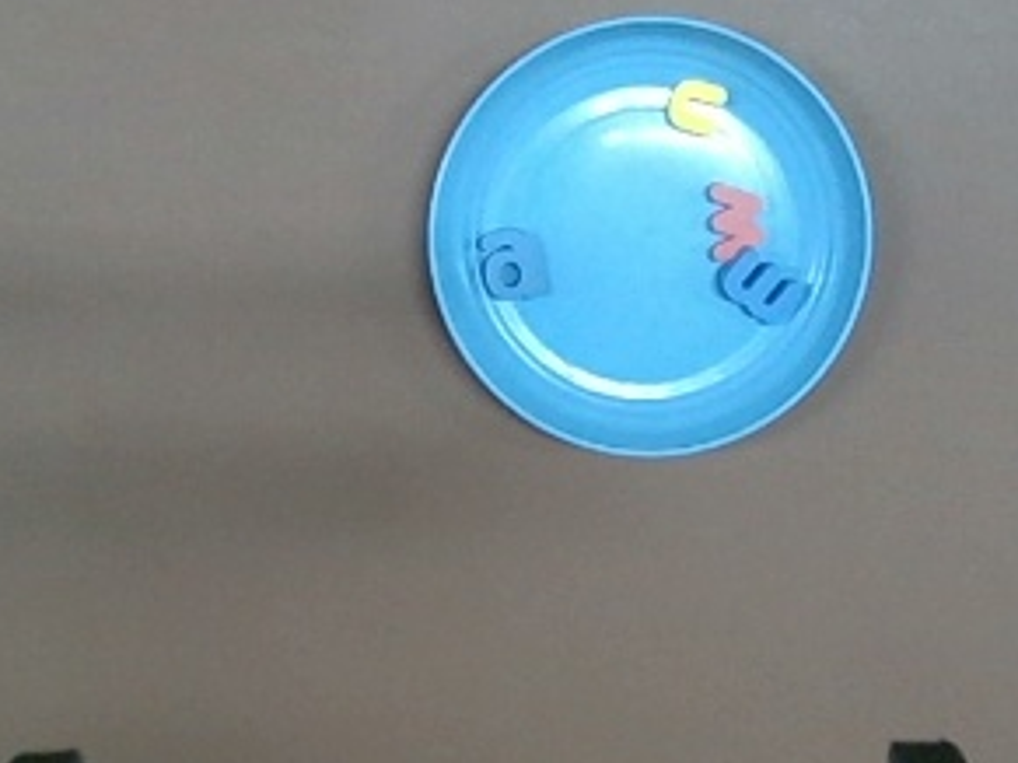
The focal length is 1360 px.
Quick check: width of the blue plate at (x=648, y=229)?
19.7 centimeters or so.
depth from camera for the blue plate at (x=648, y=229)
I'd say 62.2 centimeters.
